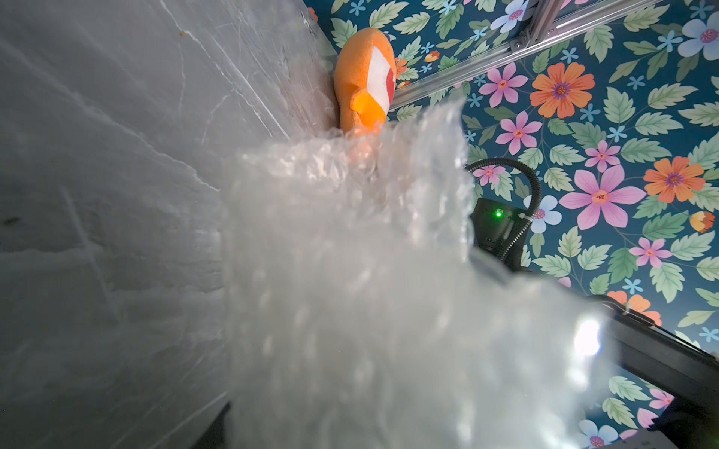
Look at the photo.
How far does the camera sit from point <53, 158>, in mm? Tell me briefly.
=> Point <53, 158> has a depth from the camera of 89 millimeters.
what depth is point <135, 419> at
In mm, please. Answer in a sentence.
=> The distance from the camera to point <135, 419> comes out to 97 millimeters.
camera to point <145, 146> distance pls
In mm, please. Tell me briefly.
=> From the lens, point <145, 146> is about 119 millimeters away.
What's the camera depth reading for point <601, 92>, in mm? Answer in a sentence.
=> Relative to the camera, point <601, 92> sits at a depth of 557 millimeters.
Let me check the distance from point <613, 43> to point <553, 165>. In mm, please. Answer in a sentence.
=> A straight line from point <613, 43> to point <553, 165> would be 258 millimeters long.
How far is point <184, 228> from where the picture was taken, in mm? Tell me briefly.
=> Point <184, 228> lies at roughly 130 millimeters from the camera.
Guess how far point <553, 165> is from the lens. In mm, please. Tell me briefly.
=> The distance between the lens and point <553, 165> is 595 millimeters.
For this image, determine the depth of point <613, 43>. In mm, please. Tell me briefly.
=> Point <613, 43> sits 546 millimeters from the camera.
